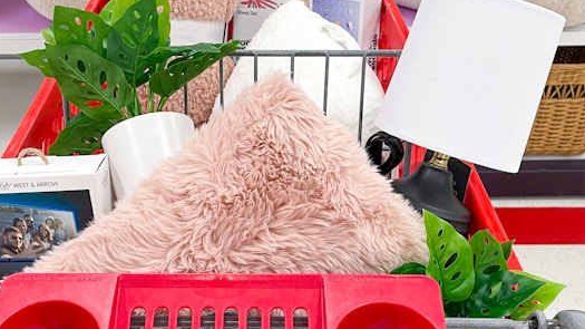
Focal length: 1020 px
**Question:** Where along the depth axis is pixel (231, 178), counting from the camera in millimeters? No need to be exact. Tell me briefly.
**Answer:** Looking through the camera, pixel (231, 178) is about 987 mm away.

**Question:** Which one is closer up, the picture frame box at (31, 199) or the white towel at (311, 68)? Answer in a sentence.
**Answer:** Of the picture frame box at (31, 199) and the white towel at (311, 68), nearest the camera position is the picture frame box.

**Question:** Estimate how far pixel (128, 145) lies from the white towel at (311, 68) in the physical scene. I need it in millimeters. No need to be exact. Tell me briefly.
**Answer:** The white towel at (311, 68) and pixel (128, 145) are 353 mm apart.

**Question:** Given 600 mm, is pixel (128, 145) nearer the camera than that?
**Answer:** Nope.

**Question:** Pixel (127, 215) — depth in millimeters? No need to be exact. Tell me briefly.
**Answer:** Along the camera's viewing axis, pixel (127, 215) is 1009 mm out.

